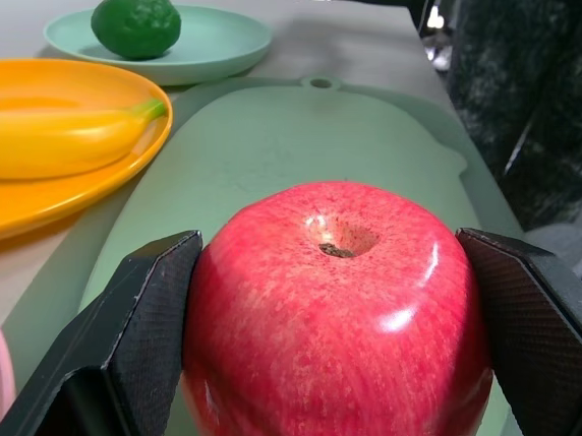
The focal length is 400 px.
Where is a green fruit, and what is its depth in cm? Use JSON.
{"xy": [135, 23], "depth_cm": 32.1}
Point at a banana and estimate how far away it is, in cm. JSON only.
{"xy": [20, 145], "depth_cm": 19.2}
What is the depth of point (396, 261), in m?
0.080
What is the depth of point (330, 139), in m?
0.256
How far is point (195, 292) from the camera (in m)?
0.085
